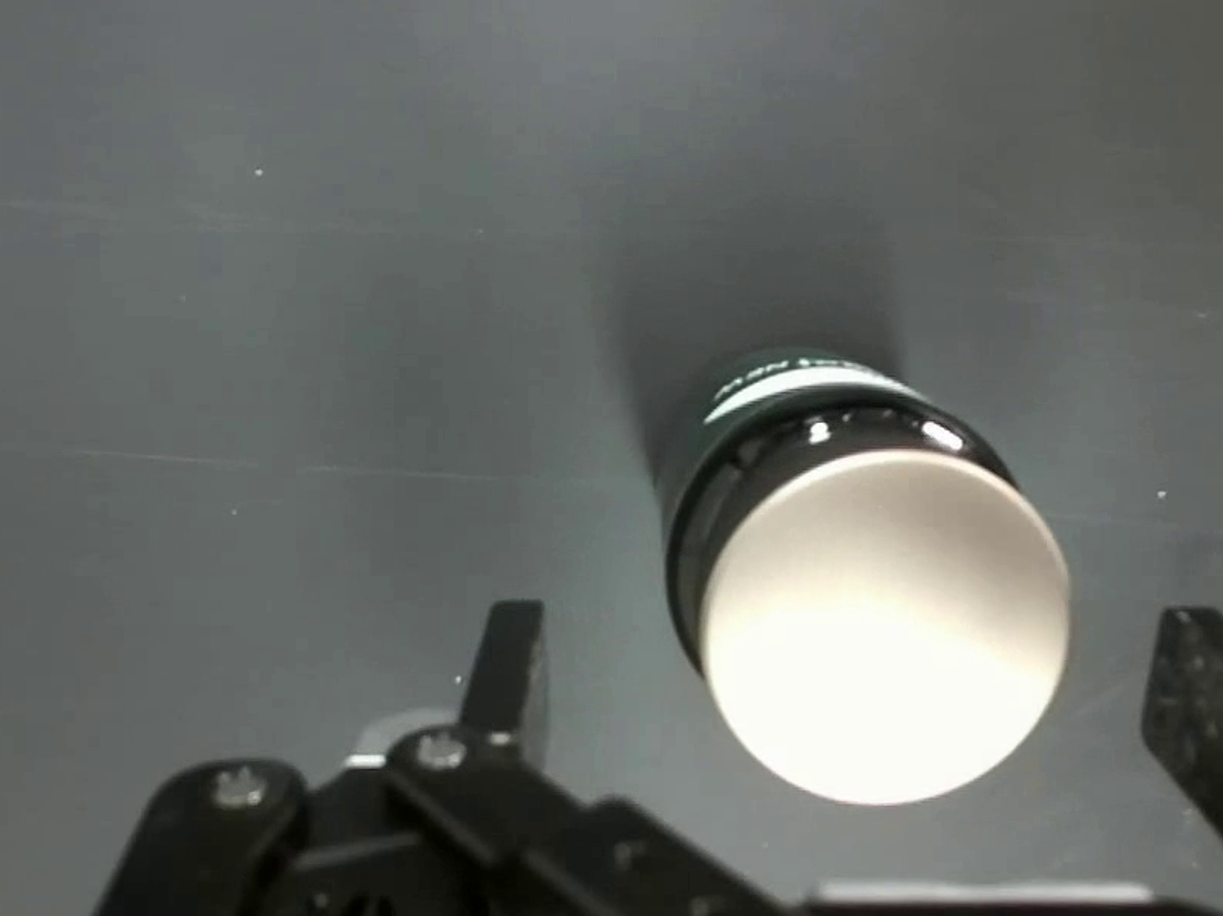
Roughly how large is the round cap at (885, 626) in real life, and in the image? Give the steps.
Real size ≈ 5.4 cm
Edge pixels: (701, 626), (1068, 626)
Size in the image = 1068 − 701 = 367 px
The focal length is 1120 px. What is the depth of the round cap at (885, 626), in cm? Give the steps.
Depth = focal length × real size ÷ size in the image = 1120 × 5.4 ÷ 367 = 16.5 cm
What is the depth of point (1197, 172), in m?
0.259
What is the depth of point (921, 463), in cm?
15.9
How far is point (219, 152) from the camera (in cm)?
25.6
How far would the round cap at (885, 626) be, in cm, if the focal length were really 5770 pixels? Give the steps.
Depth = focal length × real size ÷ size in the image = 5770 × 5.4 ÷ 367 = 84.9 cm
